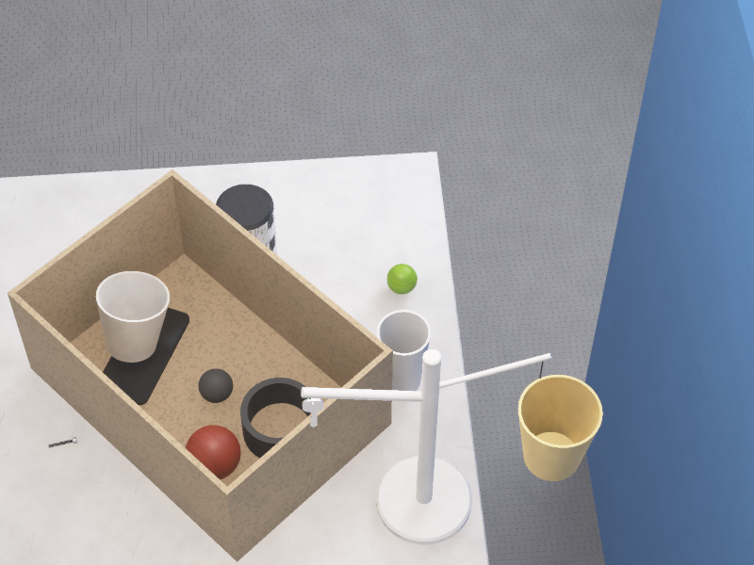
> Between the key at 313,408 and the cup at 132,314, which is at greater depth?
cup
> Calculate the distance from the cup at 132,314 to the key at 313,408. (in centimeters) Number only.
42
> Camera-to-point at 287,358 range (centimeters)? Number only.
213
